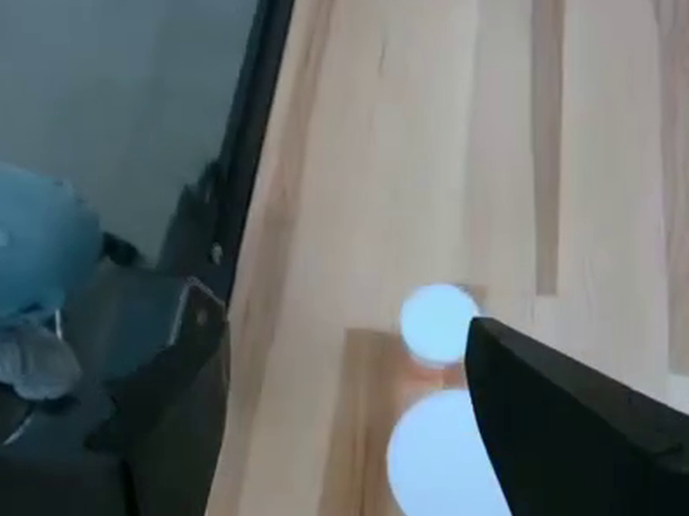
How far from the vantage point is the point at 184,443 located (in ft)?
0.25

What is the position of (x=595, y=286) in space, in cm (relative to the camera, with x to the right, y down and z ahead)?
(10.7, 1.2, 25.1)

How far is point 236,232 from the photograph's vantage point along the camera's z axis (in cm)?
26.9

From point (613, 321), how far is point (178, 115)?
0.797 feet

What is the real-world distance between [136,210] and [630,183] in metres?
0.24

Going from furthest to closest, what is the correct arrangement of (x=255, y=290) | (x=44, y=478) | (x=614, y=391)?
1. (x=255, y=290)
2. (x=614, y=391)
3. (x=44, y=478)

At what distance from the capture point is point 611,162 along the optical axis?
269mm

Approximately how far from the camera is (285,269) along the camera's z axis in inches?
10.32

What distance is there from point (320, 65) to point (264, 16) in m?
0.05

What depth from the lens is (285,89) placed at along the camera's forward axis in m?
0.29

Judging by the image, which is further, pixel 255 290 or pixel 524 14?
pixel 524 14

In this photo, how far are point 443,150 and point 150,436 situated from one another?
235mm

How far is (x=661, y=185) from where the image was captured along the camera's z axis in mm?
264

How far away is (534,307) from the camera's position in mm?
249

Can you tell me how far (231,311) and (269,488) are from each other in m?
0.08

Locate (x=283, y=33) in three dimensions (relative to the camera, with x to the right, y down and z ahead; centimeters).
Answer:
(-3.4, -12.3, 30.5)

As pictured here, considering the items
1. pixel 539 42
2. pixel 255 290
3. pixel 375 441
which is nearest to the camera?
pixel 375 441

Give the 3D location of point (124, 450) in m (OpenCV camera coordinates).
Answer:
(-0.024, 0.021, 0.059)

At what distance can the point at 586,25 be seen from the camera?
0.29m

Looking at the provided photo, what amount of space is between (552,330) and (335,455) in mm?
105

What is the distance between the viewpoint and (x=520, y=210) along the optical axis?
0.26m

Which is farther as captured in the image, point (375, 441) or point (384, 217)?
point (384, 217)

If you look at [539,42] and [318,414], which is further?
[539,42]
